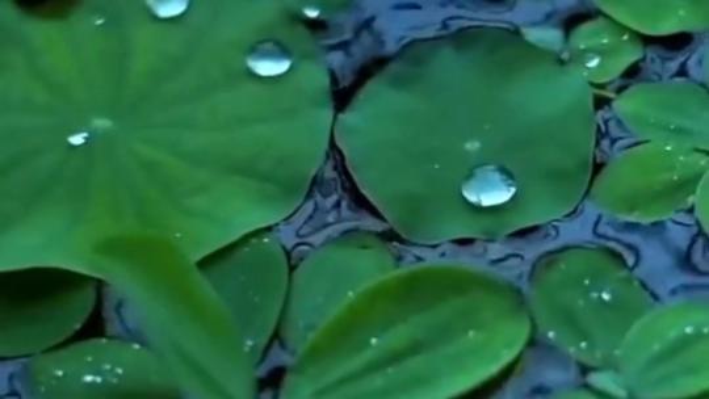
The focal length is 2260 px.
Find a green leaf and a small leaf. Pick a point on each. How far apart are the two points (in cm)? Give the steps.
Green leaf: pixel (470, 137), depth ≈ 65.5 cm
Small leaf: pixel (251, 286), depth ≈ 63.2 cm
Gap in the image plane ≈ 7.6 cm
Depth gap = 65.5 - 63.2 = 2.3 cm
Straight-line distance = sqrt(gap in the image plane^2 + depth gap^2) = sqrt(7.6^2 + 2.3^2) = 7.9 cm
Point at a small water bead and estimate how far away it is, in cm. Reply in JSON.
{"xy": [489, 187], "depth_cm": 65.0}
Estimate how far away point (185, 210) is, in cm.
64.0
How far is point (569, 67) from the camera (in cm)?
67.2
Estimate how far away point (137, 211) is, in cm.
63.9
